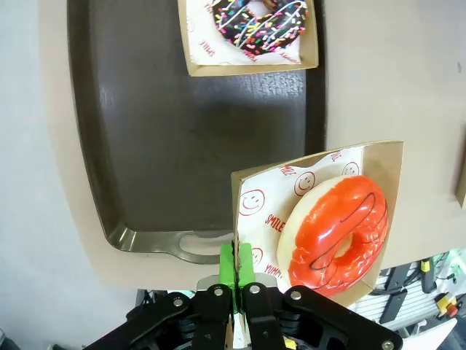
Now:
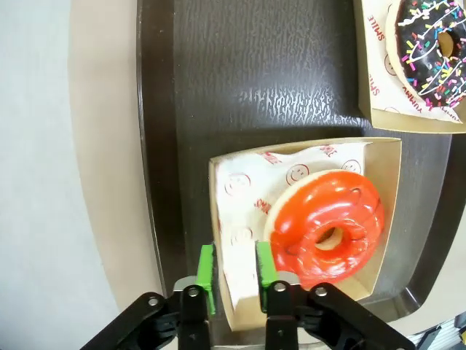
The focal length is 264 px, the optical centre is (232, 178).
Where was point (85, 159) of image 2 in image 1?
[51, 122]
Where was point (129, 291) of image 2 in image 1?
[81, 214]
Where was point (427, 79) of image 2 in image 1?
[235, 36]
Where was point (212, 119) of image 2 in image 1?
[113, 89]
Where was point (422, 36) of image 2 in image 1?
[226, 8]
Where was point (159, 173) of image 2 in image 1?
[85, 123]
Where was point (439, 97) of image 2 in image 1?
[252, 46]
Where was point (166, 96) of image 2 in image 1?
[87, 79]
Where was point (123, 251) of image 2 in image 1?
[75, 181]
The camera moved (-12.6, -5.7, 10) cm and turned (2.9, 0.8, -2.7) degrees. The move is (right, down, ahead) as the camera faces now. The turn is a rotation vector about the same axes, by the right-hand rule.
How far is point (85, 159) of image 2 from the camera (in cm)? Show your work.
Match in image 1: (51, 122)
Lens distortion: too large to triangulate
Estimated depth ≈ 19.4 cm
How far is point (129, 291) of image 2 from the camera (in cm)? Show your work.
Match in image 1: (81, 214)
Lens distortion: too large to triangulate
Estimated depth ≈ 24.2 cm
